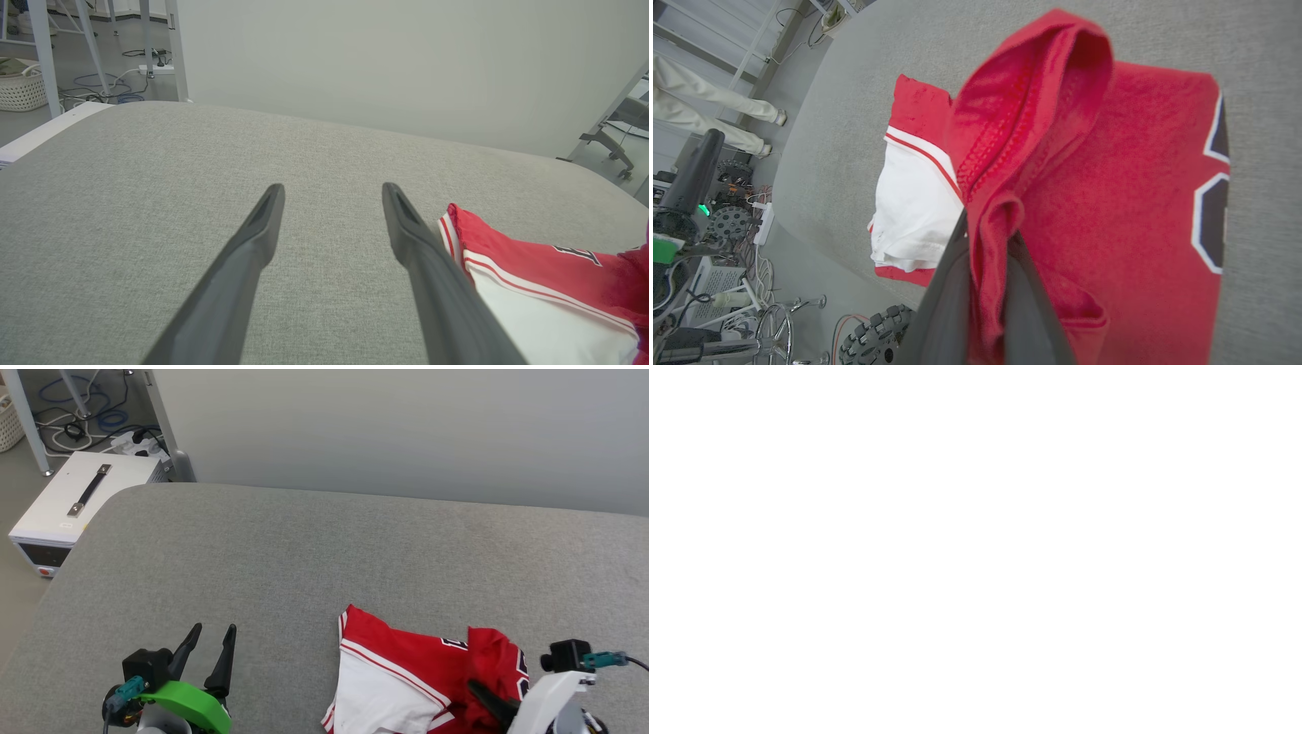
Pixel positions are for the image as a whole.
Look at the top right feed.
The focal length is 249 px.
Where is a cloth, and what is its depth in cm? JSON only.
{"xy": [1109, 168], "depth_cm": 15.2}
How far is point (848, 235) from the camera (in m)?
0.31
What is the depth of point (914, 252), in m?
0.20
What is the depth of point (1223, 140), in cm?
13.1
